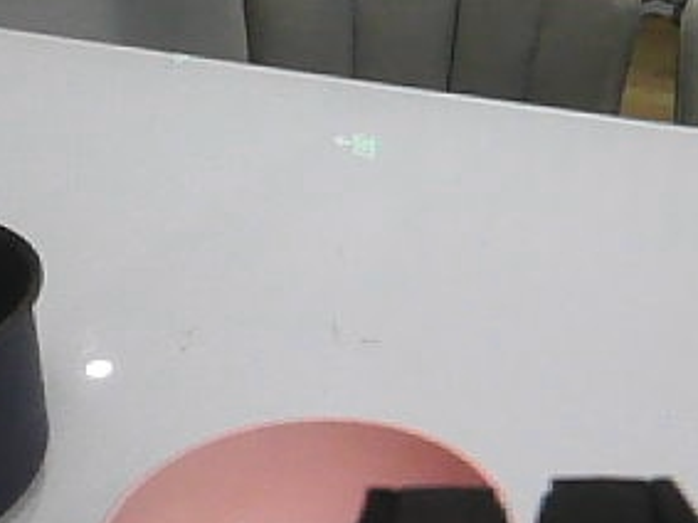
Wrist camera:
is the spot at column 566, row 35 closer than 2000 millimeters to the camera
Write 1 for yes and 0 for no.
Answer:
1
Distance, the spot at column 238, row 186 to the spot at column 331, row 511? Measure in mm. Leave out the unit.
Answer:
399
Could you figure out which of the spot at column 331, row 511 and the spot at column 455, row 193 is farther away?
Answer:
spot at column 455, row 193
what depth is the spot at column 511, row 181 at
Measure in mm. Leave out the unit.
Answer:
816
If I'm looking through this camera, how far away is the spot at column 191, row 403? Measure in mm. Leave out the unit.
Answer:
579
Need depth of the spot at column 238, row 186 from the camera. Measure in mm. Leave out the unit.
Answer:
816
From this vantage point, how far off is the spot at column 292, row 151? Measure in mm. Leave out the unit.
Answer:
870
